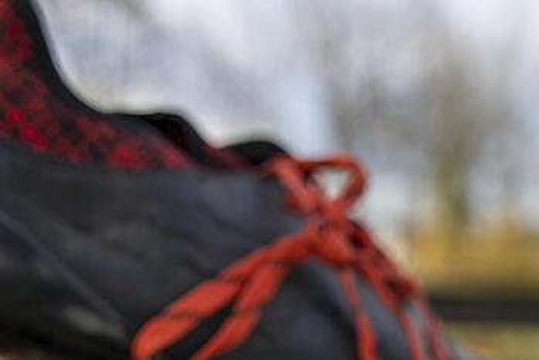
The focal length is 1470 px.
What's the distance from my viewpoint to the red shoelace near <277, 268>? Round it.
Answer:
Maybe 53 cm.
